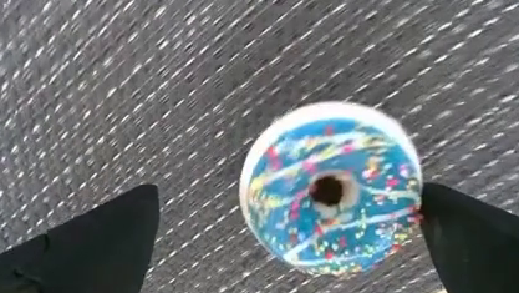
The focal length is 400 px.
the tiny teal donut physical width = 4.6 cm
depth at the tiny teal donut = 10.1 cm
